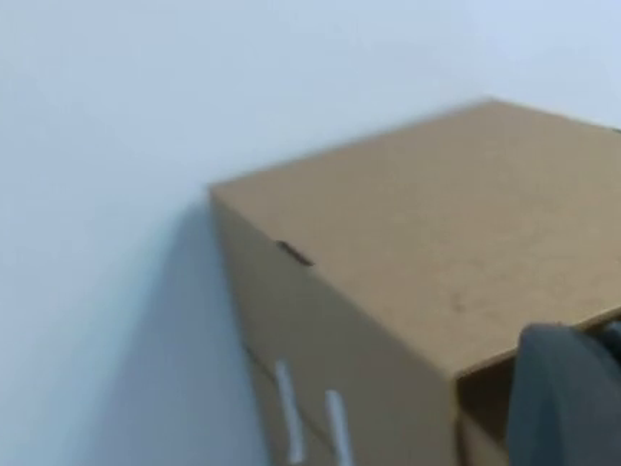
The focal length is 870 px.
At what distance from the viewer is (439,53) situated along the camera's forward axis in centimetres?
67.8

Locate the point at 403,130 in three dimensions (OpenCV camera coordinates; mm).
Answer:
(71, -79, 673)

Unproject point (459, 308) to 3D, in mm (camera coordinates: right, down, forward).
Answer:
(71, 36, 427)

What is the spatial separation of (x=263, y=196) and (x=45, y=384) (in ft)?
0.740

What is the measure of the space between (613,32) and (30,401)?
1.810ft

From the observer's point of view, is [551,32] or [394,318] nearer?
[394,318]

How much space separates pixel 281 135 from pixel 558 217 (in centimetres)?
23.0

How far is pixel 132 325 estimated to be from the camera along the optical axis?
659 mm

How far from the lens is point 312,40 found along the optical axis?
0.631 m

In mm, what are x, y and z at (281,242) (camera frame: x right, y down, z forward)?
(-18, 6, 525)

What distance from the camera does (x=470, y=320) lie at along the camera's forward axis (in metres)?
0.416

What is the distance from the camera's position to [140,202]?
2.049ft

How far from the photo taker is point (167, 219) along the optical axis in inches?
25.11

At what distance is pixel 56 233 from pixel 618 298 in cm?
37.6

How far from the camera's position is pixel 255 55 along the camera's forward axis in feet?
2.026

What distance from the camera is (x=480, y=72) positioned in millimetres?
700

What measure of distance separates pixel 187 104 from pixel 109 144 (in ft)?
0.203

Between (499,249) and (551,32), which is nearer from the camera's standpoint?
(499,249)

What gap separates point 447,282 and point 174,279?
27.1cm

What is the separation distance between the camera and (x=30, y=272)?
24.13 inches
